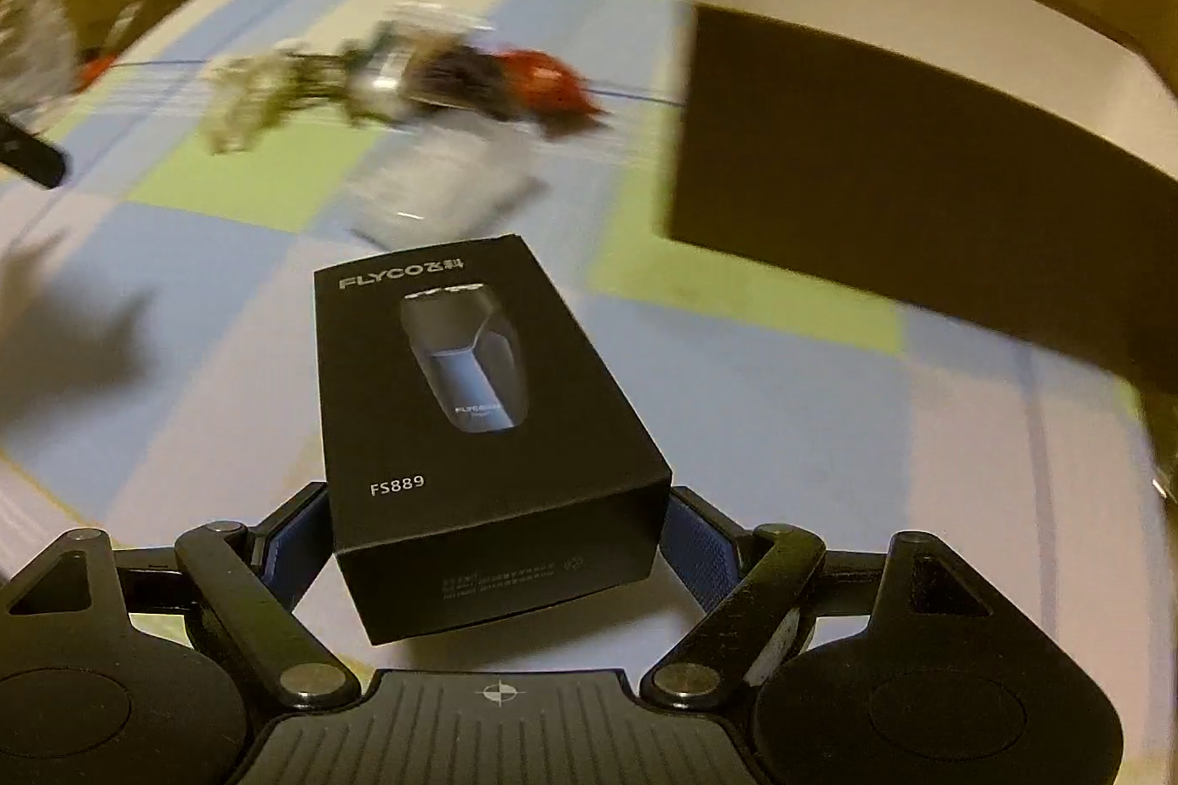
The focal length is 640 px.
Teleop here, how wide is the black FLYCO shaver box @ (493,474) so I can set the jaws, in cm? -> 6.0 centimeters
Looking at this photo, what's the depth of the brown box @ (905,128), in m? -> 0.184 meters
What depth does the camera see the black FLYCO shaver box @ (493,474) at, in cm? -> 11.5 centimeters
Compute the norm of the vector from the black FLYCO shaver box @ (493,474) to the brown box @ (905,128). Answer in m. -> 0.190 meters
